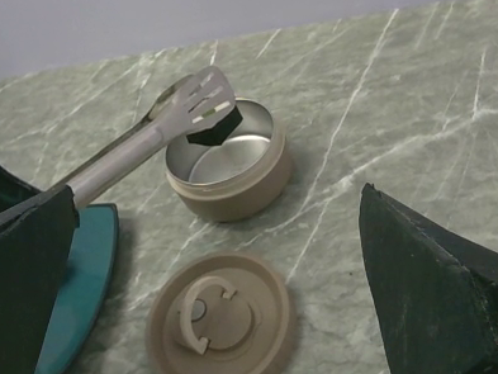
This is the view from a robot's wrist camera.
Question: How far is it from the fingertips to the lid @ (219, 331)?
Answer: The gap is 24.6 cm.

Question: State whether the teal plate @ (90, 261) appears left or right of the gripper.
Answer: Pretty sure it's left.

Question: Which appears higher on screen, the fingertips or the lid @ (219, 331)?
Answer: In the image, the fingertips appear higher than the lid @ (219, 331).

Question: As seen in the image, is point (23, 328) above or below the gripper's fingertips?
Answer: Point (23, 328) appears below the gripper's fingertips in the image.

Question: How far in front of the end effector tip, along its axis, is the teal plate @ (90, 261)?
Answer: Around 12.4 cm forward.

